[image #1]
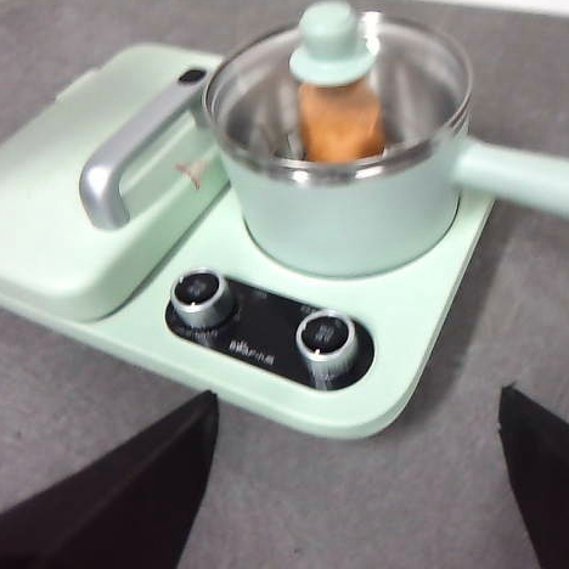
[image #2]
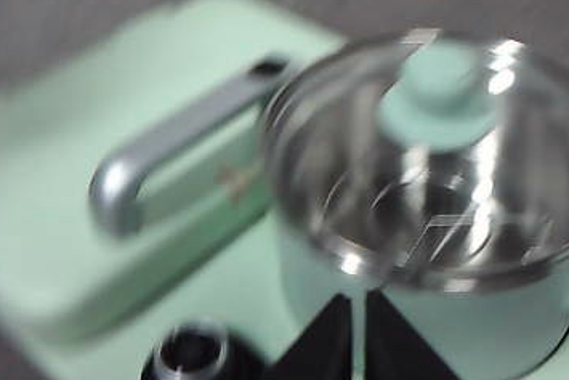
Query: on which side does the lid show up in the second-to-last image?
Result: left
